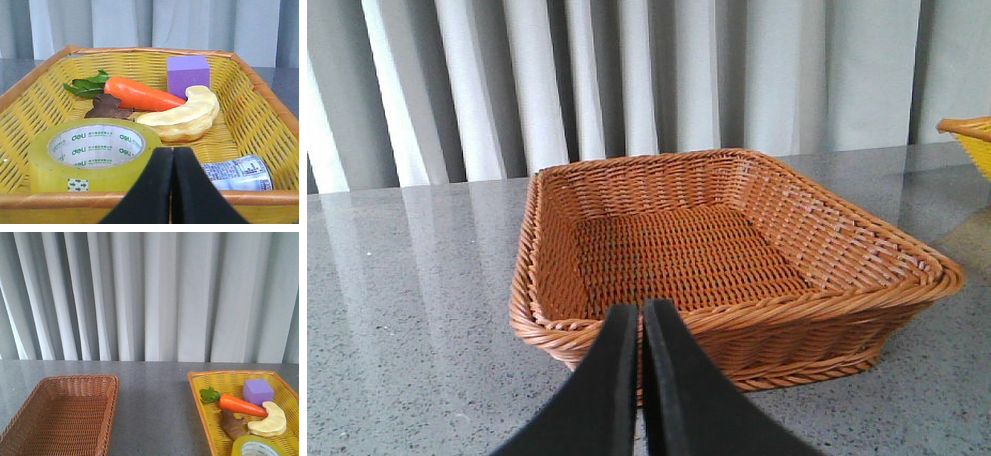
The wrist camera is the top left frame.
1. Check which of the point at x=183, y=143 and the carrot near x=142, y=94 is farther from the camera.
The carrot near x=142, y=94.
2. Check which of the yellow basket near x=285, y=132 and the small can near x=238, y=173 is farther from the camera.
The yellow basket.
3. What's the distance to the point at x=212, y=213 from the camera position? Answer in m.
0.075 meters.
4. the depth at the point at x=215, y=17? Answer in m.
0.712 meters.
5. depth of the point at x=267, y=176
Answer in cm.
24.2 centimeters.
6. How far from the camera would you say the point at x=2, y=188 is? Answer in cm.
25.5 centimeters.
